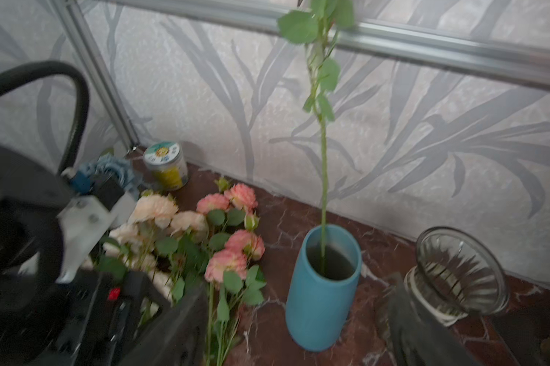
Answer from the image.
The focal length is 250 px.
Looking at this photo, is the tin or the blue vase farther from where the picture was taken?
The tin.

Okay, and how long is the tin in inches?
4.4 inches.

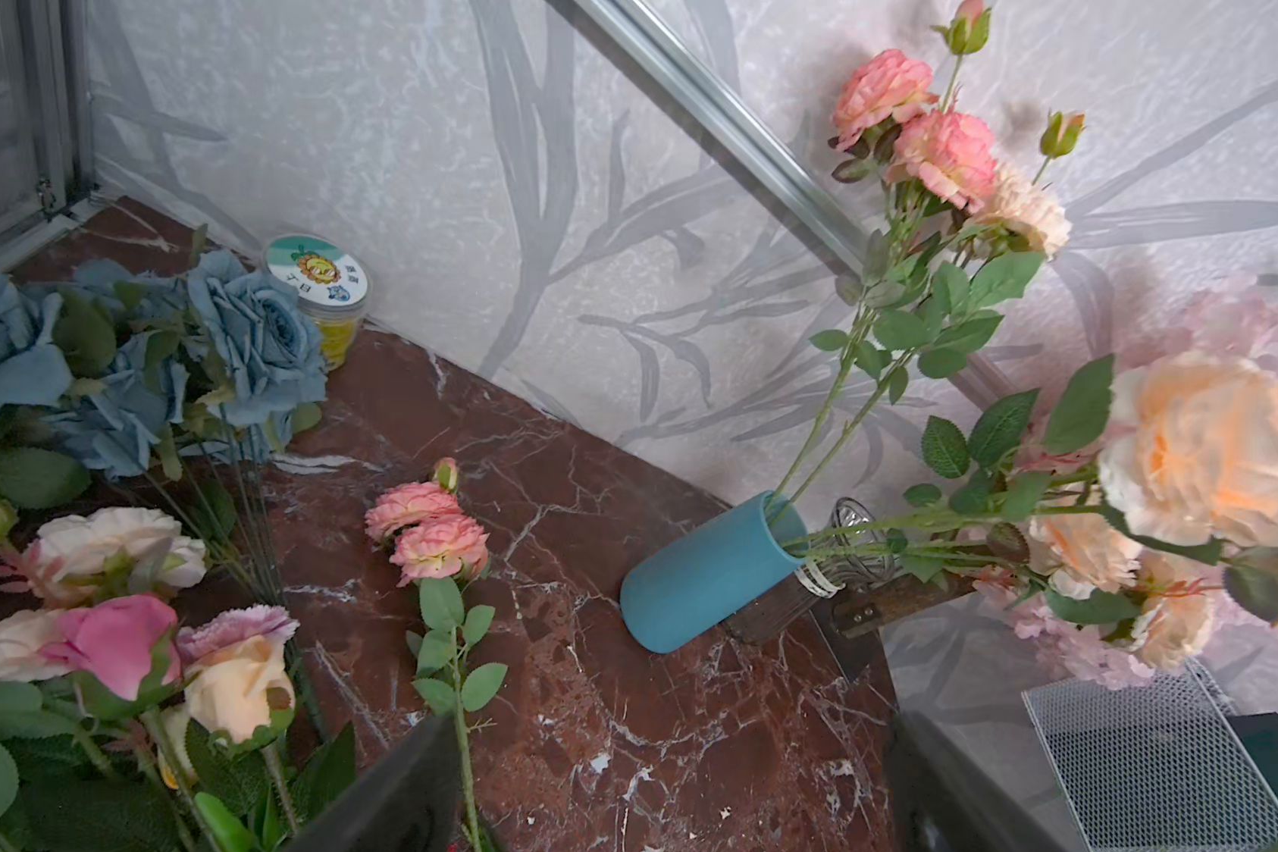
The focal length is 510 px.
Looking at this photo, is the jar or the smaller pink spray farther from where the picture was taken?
The jar.

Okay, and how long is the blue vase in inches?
8.6 inches.

